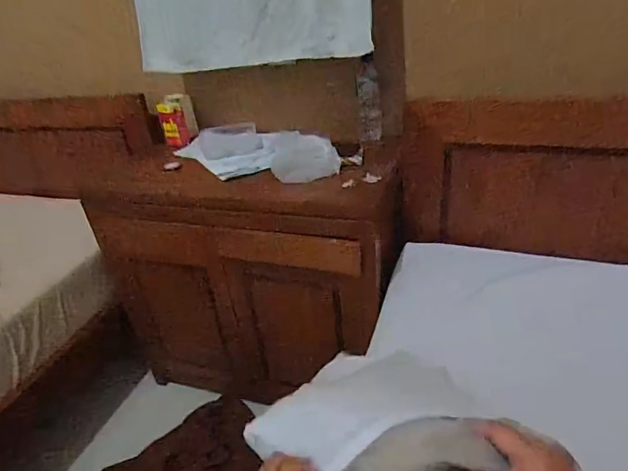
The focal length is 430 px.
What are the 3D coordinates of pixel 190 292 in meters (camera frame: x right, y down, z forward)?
(-0.356, 0.163, 1.234)

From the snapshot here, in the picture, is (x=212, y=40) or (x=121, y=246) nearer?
(x=212, y=40)

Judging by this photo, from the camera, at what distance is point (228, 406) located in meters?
1.19

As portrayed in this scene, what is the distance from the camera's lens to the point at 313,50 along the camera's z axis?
103.4 centimetres

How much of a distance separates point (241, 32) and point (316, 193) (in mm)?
437

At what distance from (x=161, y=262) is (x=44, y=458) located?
0.62 metres

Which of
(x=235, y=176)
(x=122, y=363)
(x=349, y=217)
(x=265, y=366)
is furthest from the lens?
(x=122, y=363)

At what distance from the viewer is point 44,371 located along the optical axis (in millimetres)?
1155

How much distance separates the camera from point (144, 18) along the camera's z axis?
1.07m

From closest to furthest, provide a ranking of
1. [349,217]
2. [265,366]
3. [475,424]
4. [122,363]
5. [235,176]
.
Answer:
[475,424] < [349,217] < [235,176] < [265,366] < [122,363]

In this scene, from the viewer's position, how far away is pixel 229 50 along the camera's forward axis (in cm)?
104.9

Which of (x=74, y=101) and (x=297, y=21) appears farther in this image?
(x=74, y=101)

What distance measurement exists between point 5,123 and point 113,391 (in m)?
0.89

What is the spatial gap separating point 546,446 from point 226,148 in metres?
1.05

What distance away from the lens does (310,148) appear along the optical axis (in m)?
1.01

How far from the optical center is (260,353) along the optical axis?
117.6cm

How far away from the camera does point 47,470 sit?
118.0cm

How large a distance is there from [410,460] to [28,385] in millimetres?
1141

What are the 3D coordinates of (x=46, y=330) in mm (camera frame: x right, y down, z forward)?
(-710, 253, 1135)

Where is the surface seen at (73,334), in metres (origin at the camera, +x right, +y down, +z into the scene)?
(-0.685, 0.282, 1.219)

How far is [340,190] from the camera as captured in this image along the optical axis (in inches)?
37.15

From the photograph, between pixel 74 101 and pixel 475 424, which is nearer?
pixel 475 424

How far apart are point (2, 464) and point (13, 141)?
3.014 ft
